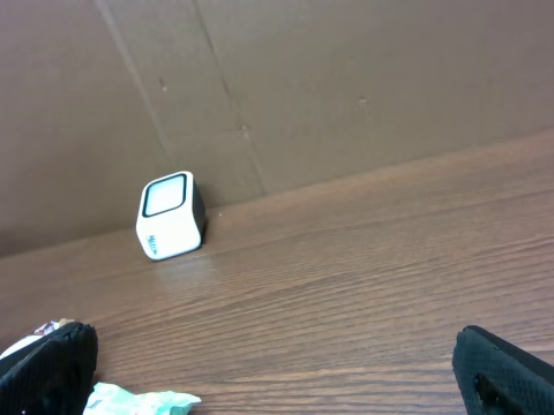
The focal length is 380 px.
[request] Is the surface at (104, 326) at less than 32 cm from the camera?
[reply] No.
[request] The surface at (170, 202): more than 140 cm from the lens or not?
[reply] No.
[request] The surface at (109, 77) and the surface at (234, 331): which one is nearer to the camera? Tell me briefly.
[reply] The surface at (234, 331) is closer.
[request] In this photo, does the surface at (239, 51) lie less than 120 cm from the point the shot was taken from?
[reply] Yes.
